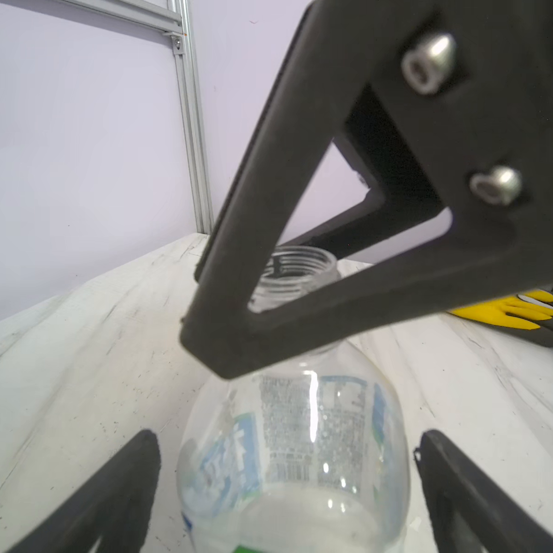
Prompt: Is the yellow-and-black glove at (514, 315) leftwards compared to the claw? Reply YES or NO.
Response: NO

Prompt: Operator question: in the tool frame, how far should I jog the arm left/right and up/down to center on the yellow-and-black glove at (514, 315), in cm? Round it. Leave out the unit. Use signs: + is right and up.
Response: 28, -14

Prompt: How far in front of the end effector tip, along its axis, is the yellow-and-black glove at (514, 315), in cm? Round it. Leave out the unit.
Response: 27

